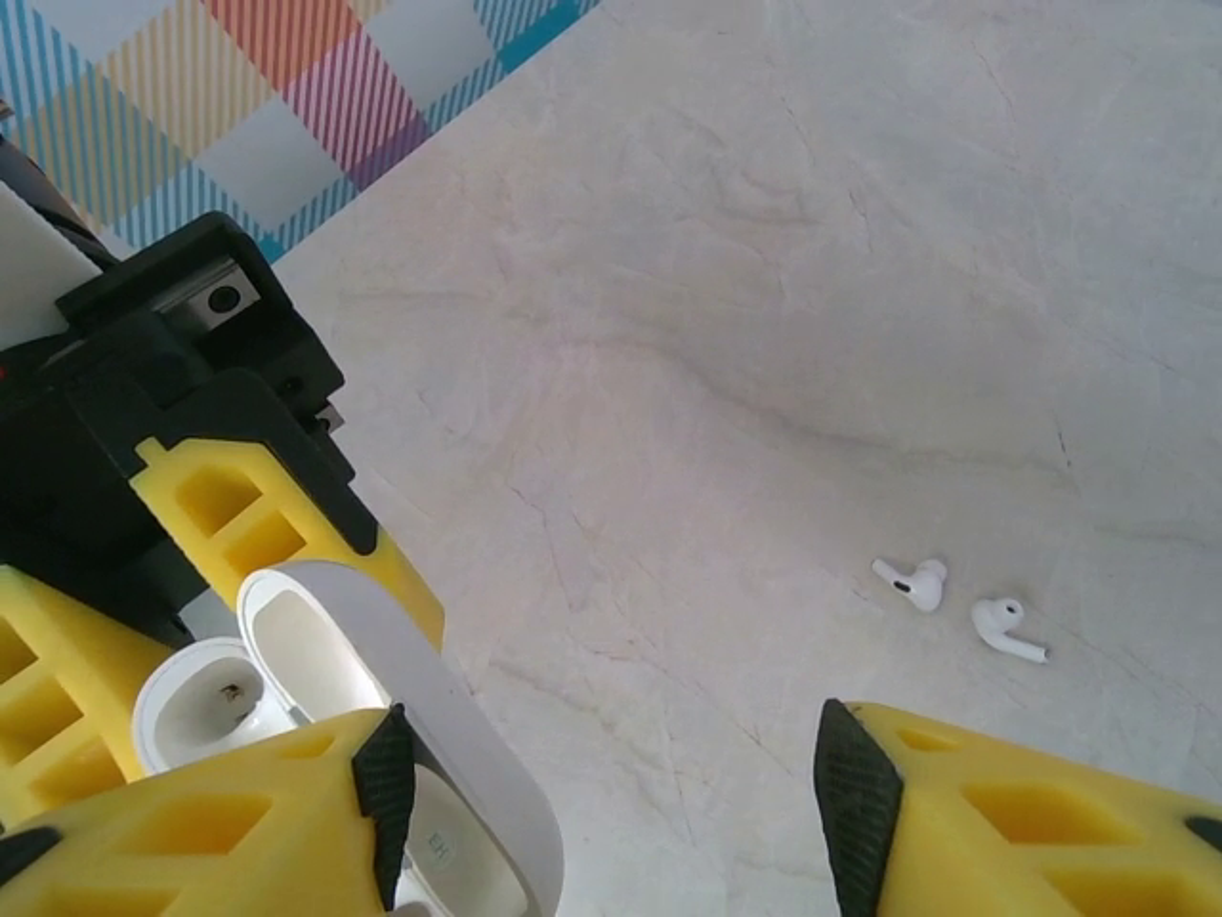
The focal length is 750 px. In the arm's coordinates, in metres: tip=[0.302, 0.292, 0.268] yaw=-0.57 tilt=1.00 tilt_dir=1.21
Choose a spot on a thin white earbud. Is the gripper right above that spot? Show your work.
Thin white earbud: pixel (995, 616)
Spot straight below the gripper: (804, 836)
Offset right in the image ≈ 0.089 m
Offset up in the image ≈ 0.081 m
Image right, in the arm's axes = (cos(yaw), sin(yaw)) = (cos(-0.57), sin(-0.57)) = (0.842, -0.540)
Image up, in the arm's axes = (-sin(yaw), cos(yaw)) = (0.540, 0.842)
Move = offset right × image right + offset up × image up = 0.089 × (0.842, -0.540) + 0.081 × (0.540, 0.842) = (0.119, 0.020) m
Target = tip + move = (0.302, 0.292) + (0.119, 0.020) = (0.421, 0.312) m
Length of the move = √(0.119² + 0.020²) = 0.121 m
Lined up (within 0.02 m)? 0.121 ≥ 0.02, so no
